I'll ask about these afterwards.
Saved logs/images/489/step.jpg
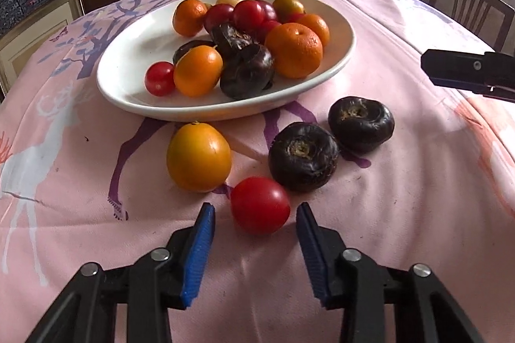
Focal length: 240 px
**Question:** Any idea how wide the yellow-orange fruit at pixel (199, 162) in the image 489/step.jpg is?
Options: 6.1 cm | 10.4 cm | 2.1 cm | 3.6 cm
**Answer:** 3.6 cm

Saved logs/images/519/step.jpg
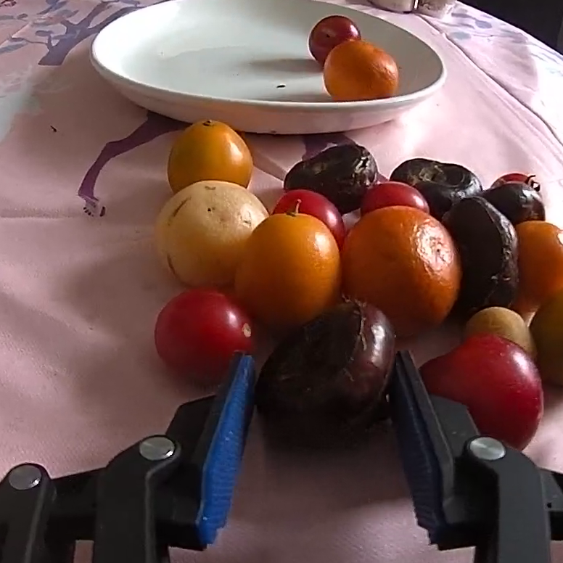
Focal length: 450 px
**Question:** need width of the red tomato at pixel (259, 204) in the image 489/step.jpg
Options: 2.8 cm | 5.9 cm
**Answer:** 2.8 cm

